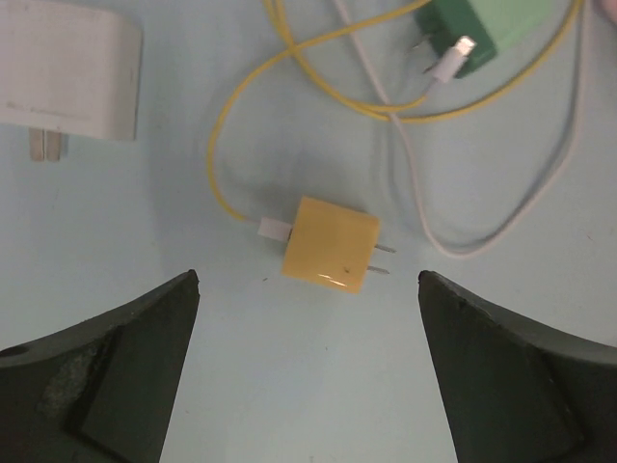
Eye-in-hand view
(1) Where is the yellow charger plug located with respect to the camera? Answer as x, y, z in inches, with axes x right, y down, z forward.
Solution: (0.4, 0.1, 7.3)
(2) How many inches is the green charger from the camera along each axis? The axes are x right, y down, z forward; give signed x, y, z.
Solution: (3.3, -3.8, 6.7)
